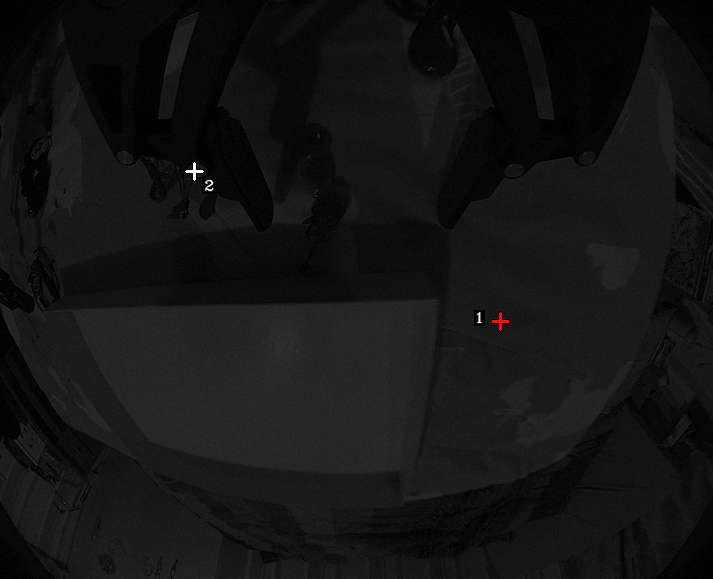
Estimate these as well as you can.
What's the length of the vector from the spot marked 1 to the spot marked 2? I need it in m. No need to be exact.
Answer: 0.17 m.
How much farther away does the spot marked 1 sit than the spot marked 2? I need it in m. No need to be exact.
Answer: 0.09 m.
